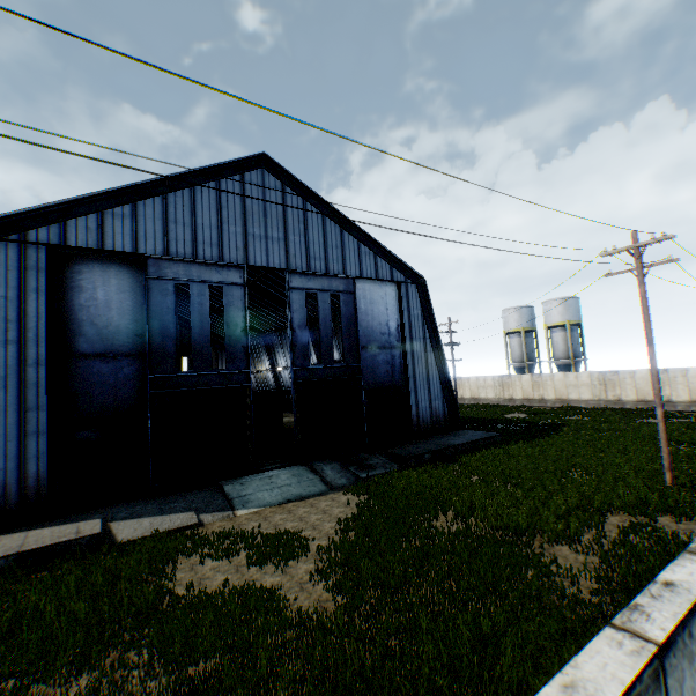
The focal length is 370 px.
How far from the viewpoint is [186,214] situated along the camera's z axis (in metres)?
17.8

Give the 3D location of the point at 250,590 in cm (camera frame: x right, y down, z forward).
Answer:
(-238, 588, 906)

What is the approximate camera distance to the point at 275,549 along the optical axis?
11.1m

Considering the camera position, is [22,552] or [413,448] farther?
[413,448]

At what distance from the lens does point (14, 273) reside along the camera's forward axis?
14.1 metres

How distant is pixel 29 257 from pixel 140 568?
1254 cm

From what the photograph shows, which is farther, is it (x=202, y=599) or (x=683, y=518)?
(x=683, y=518)

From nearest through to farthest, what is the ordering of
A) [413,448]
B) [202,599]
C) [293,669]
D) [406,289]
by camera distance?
[293,669] → [202,599] → [413,448] → [406,289]

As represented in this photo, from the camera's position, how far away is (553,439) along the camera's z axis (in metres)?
22.7

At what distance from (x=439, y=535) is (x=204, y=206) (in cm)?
1771

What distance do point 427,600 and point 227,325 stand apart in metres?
14.4

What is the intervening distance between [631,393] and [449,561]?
112 feet

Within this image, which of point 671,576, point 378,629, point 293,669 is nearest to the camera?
point 671,576

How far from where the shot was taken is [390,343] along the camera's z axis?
24.3 meters

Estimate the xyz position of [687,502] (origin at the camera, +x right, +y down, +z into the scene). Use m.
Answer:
(10.67, 4.84, 11.82)

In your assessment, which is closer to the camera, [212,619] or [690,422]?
[212,619]

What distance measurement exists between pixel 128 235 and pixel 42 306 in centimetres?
454

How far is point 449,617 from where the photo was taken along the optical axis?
713cm

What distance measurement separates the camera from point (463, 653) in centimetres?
671

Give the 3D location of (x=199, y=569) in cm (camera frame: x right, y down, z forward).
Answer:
(-423, 628, 1057)

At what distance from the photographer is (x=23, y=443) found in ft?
45.2

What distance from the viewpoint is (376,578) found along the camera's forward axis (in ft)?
29.8

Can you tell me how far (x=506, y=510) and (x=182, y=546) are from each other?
1047cm
